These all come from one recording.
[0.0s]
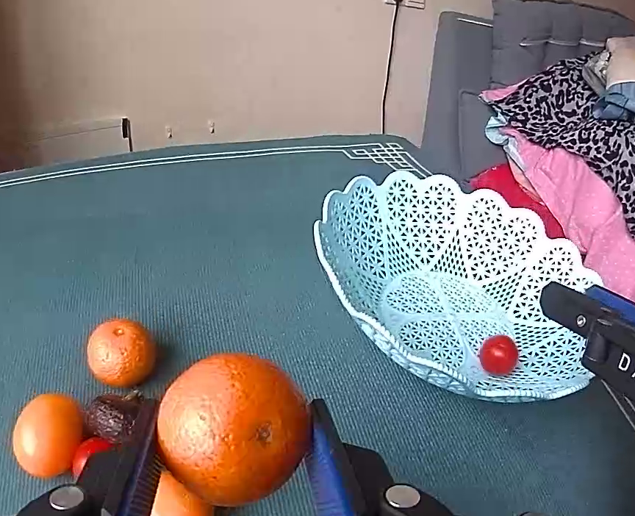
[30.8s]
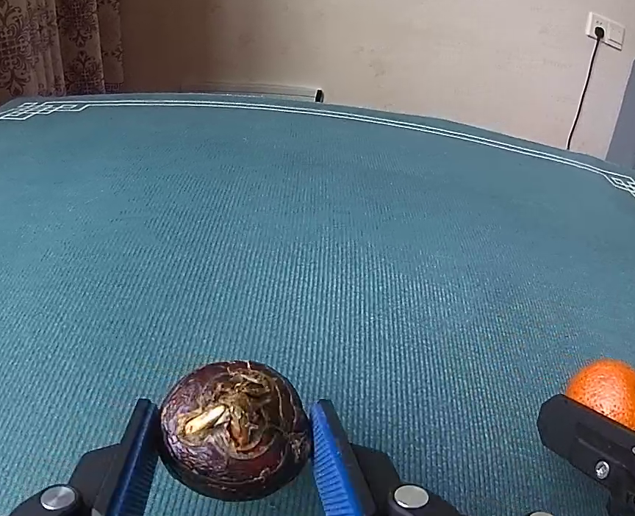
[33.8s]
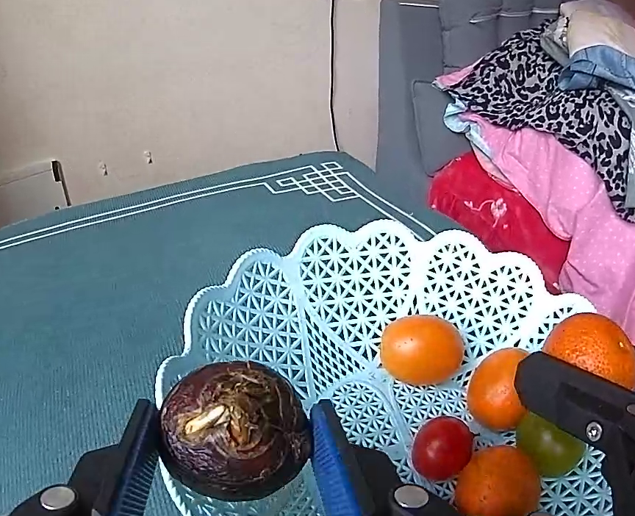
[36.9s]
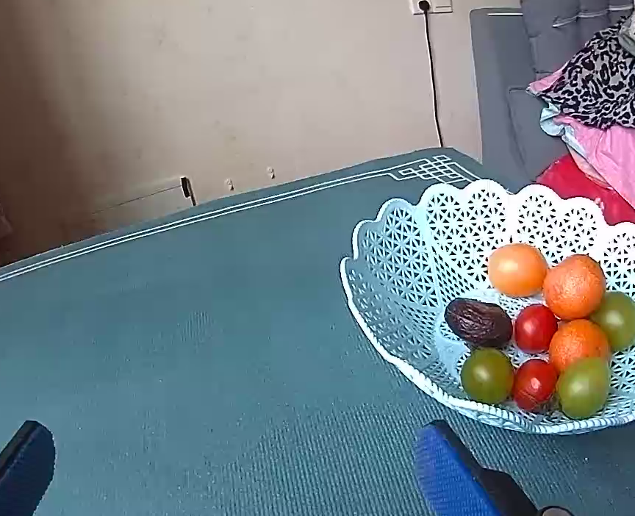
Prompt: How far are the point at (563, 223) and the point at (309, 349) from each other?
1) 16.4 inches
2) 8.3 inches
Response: 2

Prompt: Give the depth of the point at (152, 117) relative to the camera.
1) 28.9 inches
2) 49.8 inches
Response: 2

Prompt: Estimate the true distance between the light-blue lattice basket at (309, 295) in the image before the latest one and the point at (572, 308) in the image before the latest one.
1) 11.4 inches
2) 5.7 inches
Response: 2

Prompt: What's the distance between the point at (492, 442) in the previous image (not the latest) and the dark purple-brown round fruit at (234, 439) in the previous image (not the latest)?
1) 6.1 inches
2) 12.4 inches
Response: 1

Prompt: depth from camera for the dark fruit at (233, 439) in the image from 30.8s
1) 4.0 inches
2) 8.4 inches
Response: 1

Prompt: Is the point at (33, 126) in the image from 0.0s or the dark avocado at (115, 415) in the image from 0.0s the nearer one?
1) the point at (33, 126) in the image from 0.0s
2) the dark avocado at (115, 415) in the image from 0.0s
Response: 2

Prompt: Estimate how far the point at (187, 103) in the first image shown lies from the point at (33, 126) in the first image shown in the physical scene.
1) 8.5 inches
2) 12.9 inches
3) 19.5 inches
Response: 3

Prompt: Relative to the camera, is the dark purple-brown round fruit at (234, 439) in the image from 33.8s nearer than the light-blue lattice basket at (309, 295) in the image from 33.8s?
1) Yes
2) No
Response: 1

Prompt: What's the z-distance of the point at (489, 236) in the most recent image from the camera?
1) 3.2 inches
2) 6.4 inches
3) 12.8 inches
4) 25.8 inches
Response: 3

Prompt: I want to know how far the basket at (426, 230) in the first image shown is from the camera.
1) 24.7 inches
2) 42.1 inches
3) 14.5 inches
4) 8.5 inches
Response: 3

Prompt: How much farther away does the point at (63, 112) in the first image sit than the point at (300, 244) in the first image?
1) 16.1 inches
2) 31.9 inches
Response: 2

